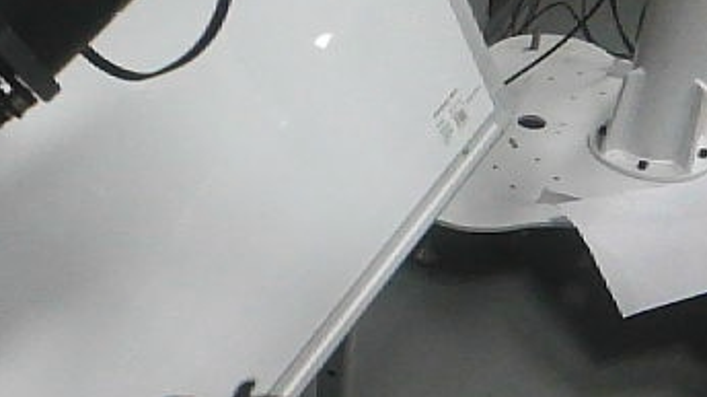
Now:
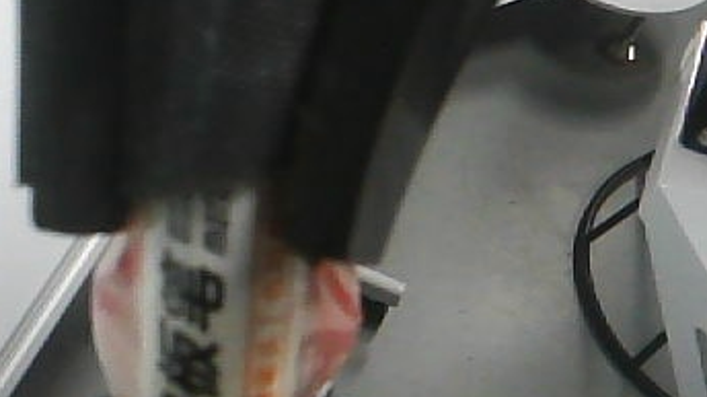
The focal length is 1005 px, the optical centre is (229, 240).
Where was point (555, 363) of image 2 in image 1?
out of view
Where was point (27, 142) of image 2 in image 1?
moved
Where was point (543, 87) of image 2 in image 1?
[704, 395]
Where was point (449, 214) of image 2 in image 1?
out of view
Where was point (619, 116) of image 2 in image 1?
out of view
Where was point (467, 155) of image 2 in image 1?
out of view
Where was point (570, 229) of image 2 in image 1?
out of view
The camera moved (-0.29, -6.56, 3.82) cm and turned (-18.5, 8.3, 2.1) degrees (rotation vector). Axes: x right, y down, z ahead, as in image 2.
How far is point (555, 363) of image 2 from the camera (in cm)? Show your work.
Match in image 1: out of view, so can't triangulate
Depth ≈ 131.7 cm
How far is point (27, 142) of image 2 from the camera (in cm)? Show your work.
Match in image 1: it moved, so can't triangulate
Depth ≈ 8.1 cm
